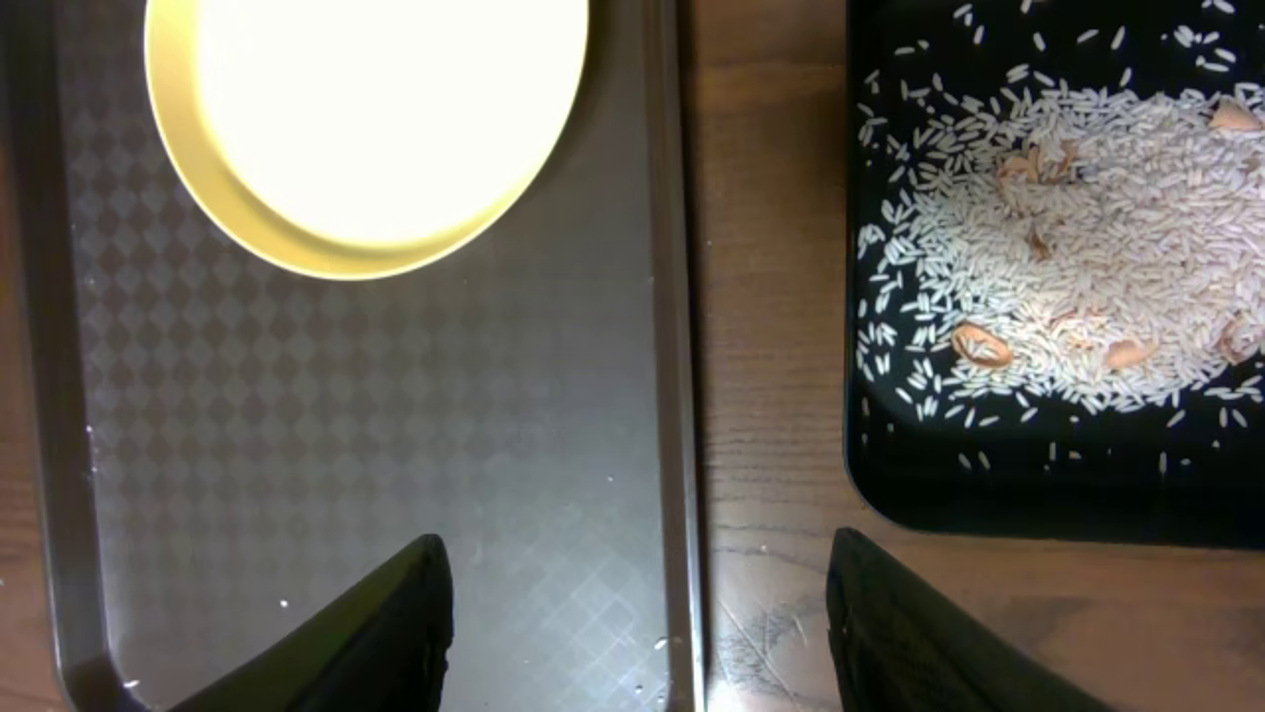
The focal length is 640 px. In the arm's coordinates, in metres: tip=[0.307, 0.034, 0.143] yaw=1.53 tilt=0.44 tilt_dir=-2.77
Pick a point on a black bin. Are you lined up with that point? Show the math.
Black bin: pixel (1046, 475)
Spot straight below the gripper: (703, 436)
Error right in the picture ≈ 0.118 m
Error up in the picture ≈ -0.009 m
Picture right, in the arm's axes = (cos(yaw), sin(yaw)) = (cos(1.53), sin(1.53)) = (0.041, 0.999)
Picture up, in the arm's axes = (-sin(yaw), cos(yaw)) = (-0.999, 0.041)
Move = error right × picture right + error up × picture up = 0.118 × (0.041, 0.999) + (-0.009) × (-0.999, 0.041) = (0.014, 0.118) m
New position = tip + move = (0.307, 0.034) + (0.014, 0.118) = (0.321, 0.152) m
Distance to move = √(0.014² + 0.118²) = 0.119 m
Lined up (within 0.02 m)? 0.119 ≥ 0.02, so no
